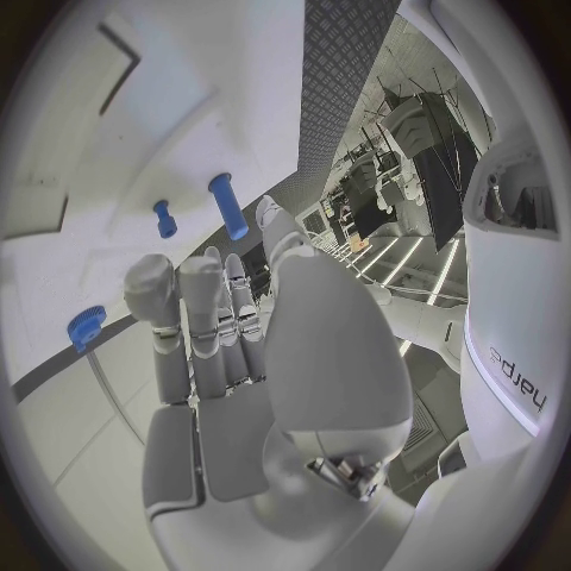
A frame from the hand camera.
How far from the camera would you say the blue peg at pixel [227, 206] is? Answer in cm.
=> Estimated at 11.5 cm.
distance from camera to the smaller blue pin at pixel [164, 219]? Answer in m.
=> Depth: 0.091 m.
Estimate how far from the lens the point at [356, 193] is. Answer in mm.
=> The point at [356, 193] sits about 2325 mm away.
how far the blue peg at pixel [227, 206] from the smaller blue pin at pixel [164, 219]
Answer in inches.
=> Roughly 1.9 in in a straight line.
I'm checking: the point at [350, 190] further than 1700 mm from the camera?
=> Yes.
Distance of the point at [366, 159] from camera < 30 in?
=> No.
